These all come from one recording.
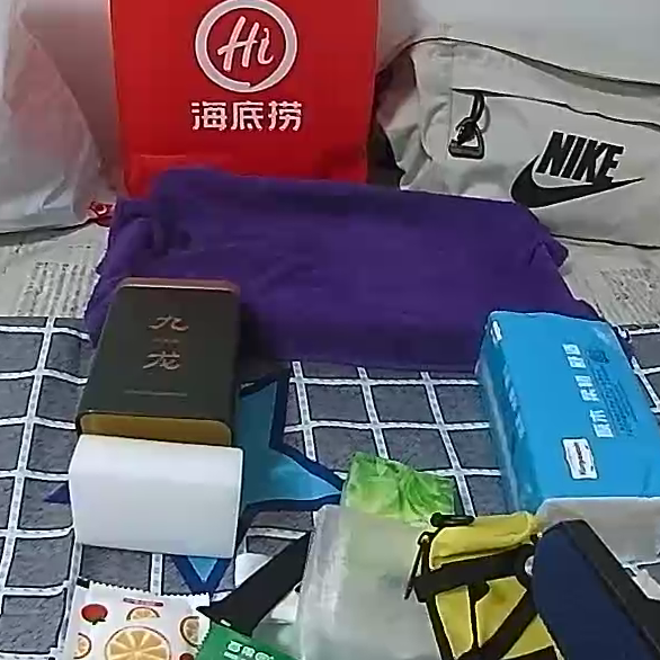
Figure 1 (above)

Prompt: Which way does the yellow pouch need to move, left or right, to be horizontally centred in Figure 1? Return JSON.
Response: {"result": "left"}

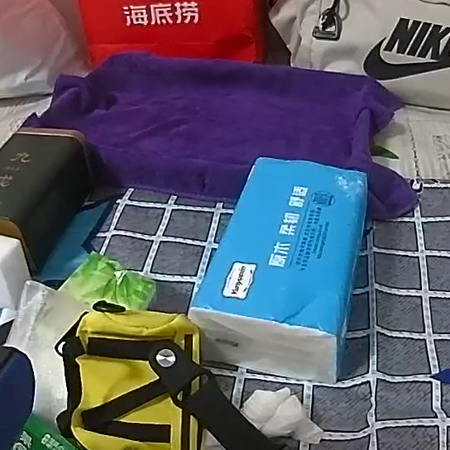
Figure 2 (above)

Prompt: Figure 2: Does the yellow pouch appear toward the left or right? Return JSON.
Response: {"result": "left"}

